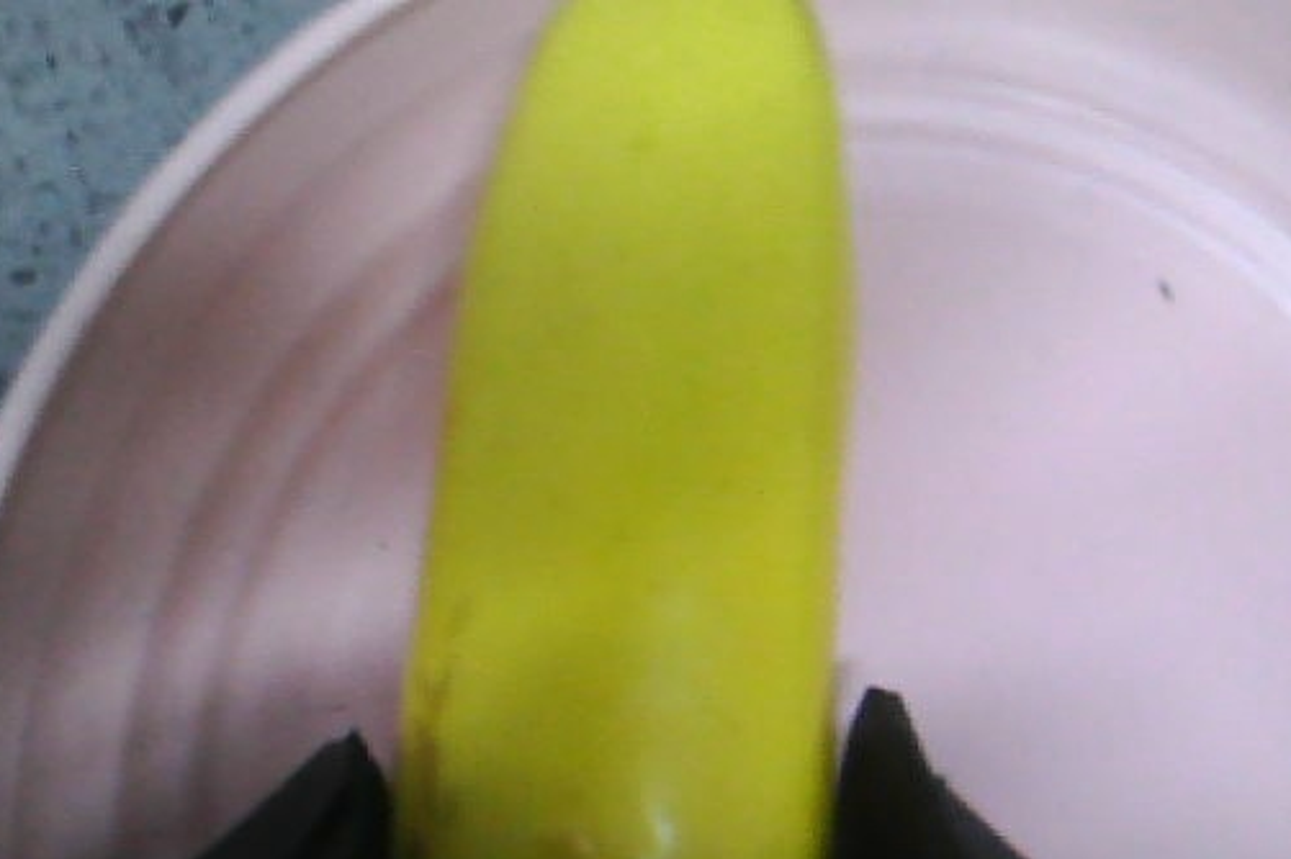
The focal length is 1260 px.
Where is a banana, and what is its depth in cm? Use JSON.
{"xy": [628, 592], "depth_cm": 10.8}
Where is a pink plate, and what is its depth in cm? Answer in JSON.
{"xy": [1158, 515], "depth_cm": 15.3}
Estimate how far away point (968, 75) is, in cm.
14.6
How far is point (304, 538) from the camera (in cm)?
13.8
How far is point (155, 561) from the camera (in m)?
0.131
